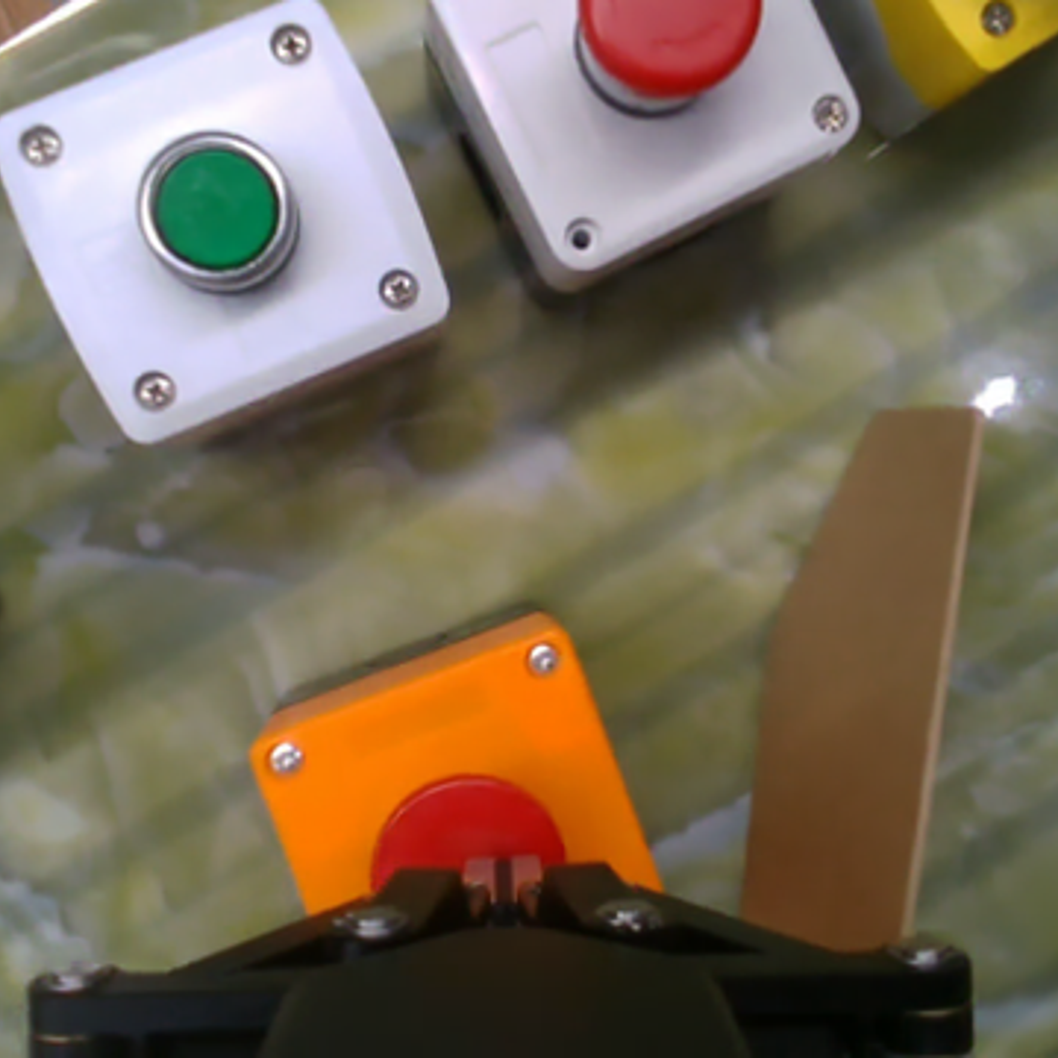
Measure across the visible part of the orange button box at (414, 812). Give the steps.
Real size ≈ 7.1 cm
Edge pixels: (289, 859), (608, 740)
Apparent size = √((608 − 289)² + (859 − 740)²) = 340 px
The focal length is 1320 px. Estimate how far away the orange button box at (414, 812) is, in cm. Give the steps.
Depth = focal length × real size / apparent size = 1320 × 7.1 / 340 = 27.6 cm
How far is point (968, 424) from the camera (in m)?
0.298
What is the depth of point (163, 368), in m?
0.262
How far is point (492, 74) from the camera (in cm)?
27.1
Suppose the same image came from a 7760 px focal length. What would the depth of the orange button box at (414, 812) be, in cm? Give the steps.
Depth = focal length × real size / apparent size = 7760 × 7.1 / 340 = 162.0 cm
